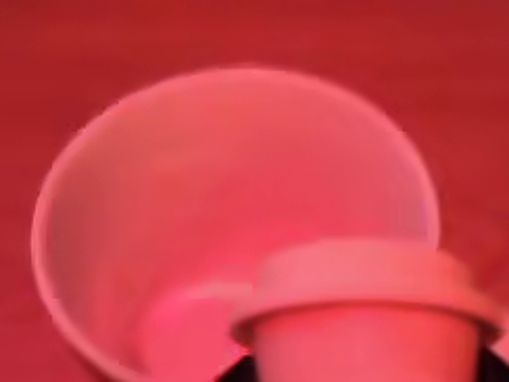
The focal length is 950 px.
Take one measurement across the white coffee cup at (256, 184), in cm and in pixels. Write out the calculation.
True size ≈ 8.3 cm
Opposite edges: (51, 315), (376, 108)
Size in the image = √((376 − 51)² + (315 − 108)²) = 385 px
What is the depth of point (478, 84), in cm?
32.8
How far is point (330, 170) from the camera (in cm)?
22.8
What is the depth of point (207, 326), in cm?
25.4
